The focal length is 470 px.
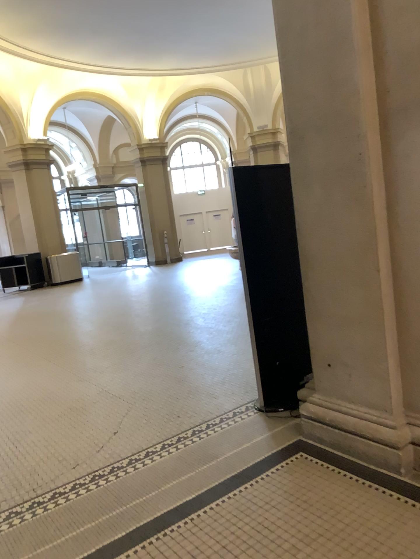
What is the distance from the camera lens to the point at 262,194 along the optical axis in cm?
341

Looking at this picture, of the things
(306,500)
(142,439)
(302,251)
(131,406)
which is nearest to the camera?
(306,500)

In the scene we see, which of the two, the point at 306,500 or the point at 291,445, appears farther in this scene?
the point at 291,445

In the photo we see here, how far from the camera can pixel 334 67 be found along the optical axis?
7.97ft

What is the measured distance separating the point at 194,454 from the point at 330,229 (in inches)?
64.7

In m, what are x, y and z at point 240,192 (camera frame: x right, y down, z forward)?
(0.21, -0.62, 3.36)

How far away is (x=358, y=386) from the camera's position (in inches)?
105

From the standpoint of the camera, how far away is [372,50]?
2.37 metres

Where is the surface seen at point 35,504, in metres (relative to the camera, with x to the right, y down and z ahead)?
(-0.99, 1.28, 2.64)

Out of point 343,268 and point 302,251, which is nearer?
point 343,268

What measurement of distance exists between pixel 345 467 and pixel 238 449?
0.68m

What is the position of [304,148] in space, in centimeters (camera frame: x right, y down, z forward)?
(54, -74, 269)

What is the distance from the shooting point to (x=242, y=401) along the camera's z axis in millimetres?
3740

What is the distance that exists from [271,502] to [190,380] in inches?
81.7

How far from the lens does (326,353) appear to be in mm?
2846

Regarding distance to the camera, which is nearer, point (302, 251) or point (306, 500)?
point (306, 500)

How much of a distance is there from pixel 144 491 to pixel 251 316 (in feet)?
4.50

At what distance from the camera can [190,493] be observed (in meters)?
2.55

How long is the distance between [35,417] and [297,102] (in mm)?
3221

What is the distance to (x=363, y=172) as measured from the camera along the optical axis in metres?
2.40

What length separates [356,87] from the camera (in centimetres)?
234

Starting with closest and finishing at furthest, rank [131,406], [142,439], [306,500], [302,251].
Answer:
[306,500]
[302,251]
[142,439]
[131,406]

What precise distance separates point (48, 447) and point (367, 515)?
2.23m
